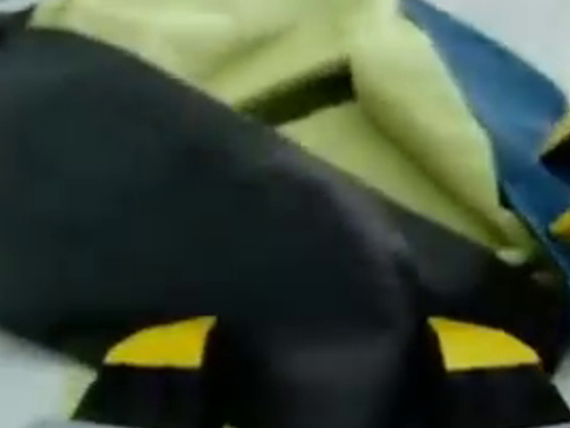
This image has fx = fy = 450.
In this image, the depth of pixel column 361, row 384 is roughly 108 mm.
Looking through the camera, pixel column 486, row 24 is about 306 mm away.
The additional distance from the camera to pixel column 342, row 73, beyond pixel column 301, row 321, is 85 mm.
